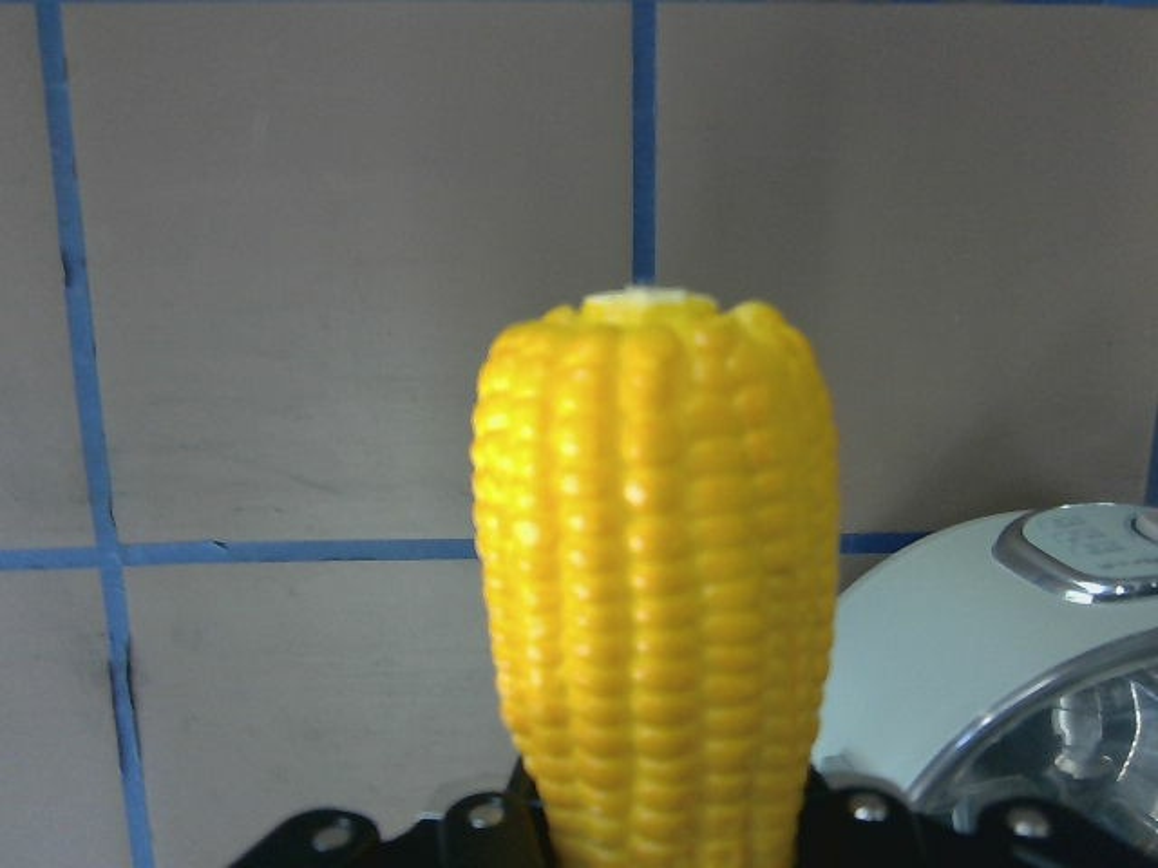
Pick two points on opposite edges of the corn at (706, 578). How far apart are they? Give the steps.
True size: about 4.7 cm
Endpoints: (484, 578), (835, 578)
Size in pixels = 835 - 484 = 351 px
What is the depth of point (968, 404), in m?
0.380
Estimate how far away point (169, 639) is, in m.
0.390
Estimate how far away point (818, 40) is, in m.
0.349
